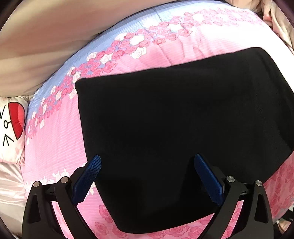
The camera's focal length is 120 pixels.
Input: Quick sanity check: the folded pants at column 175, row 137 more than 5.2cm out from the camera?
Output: Yes
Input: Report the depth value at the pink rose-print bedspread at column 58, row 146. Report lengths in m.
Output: 0.222m
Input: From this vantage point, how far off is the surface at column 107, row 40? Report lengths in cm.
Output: 27.8cm
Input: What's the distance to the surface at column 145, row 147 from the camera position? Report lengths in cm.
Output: 12.7cm
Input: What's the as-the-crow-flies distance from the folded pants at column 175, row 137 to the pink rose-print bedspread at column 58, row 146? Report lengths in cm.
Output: 27.4cm
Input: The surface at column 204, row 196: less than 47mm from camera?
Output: No
